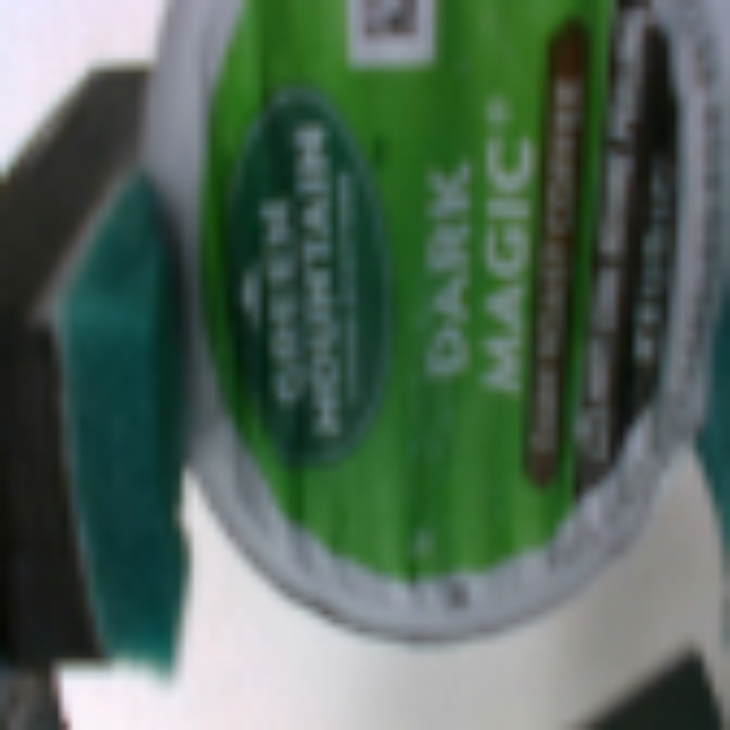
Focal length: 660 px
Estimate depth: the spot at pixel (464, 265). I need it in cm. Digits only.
7
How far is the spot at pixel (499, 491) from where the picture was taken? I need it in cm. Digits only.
8
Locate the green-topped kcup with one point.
(404, 273)
